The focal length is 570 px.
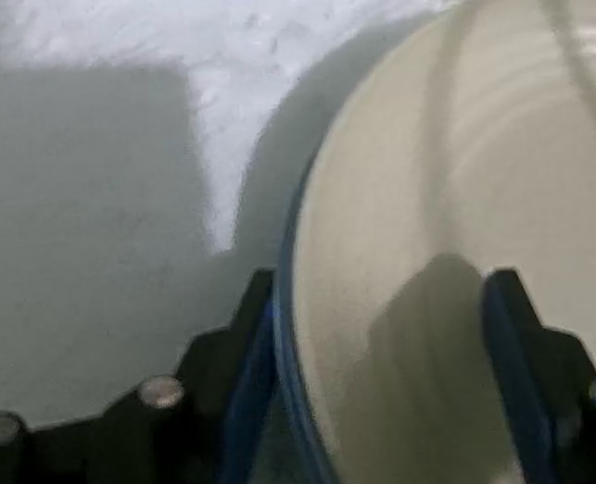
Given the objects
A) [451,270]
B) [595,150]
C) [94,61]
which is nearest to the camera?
[451,270]

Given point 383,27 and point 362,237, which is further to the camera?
point 383,27

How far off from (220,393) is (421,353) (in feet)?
0.16

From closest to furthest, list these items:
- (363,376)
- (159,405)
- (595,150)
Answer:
1. (159,405)
2. (363,376)
3. (595,150)

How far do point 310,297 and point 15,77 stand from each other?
0.420 ft

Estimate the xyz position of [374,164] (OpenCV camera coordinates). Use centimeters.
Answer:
(1.7, -1.8, 12.9)

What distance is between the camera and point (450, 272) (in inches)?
5.13

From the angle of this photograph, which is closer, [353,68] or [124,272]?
[124,272]

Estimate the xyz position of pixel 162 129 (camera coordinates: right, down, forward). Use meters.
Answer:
(-0.040, -0.032, 0.163)

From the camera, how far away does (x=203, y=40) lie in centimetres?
18.5

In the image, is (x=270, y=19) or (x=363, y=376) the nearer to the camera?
(x=363, y=376)

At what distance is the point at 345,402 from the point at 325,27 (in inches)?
5.65

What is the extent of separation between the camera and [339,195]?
0.12 meters

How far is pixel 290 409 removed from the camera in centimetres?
10.0

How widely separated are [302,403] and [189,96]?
10.9cm

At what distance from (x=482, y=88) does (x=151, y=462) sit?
128 millimetres

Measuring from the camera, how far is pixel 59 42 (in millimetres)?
177

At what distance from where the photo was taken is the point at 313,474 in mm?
94

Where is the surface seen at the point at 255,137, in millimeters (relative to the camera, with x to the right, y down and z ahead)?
(-13, -30, 165)

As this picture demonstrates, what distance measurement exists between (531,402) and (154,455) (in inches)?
2.22

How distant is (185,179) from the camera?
154 mm

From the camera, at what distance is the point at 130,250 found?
5.56 inches

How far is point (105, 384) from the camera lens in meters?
0.12
